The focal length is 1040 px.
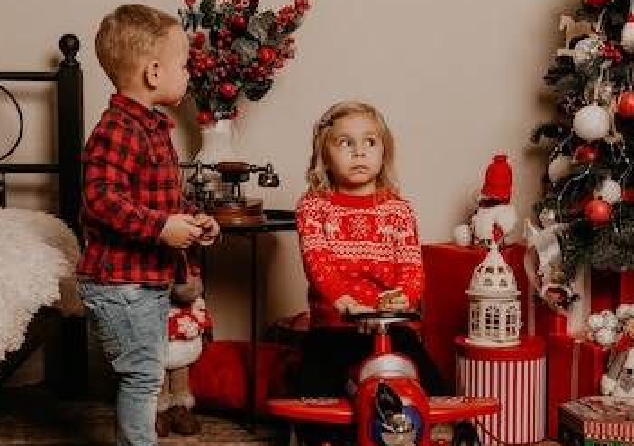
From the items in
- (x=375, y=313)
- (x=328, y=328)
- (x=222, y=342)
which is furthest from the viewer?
(x=222, y=342)

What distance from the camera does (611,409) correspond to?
92.2 inches

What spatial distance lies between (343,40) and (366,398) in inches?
56.4

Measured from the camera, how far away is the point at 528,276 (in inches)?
110

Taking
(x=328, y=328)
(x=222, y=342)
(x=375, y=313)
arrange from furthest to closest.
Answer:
(x=222, y=342)
(x=328, y=328)
(x=375, y=313)

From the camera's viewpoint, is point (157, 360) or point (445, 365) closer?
point (157, 360)

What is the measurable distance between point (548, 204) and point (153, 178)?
3.60 feet

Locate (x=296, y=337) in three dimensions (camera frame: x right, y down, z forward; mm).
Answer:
(-60, 330, 3000)

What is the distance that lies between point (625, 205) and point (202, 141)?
1217mm

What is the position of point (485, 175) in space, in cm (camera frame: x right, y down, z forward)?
(50, -14, 309)

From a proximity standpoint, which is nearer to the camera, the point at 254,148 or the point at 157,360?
the point at 157,360

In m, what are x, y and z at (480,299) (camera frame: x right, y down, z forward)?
(0.42, 0.20, 2.70)

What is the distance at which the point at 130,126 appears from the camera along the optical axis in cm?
224

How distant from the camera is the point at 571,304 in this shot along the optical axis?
273cm

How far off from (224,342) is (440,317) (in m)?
0.63

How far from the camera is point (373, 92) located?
3255 mm

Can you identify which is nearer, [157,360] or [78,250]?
[157,360]

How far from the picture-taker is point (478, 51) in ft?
10.7

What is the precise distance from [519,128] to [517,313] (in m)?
0.81

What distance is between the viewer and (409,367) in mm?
2216

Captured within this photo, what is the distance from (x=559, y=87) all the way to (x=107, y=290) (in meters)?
1.32

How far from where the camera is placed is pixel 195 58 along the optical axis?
2.93m

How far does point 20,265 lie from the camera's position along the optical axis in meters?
2.37
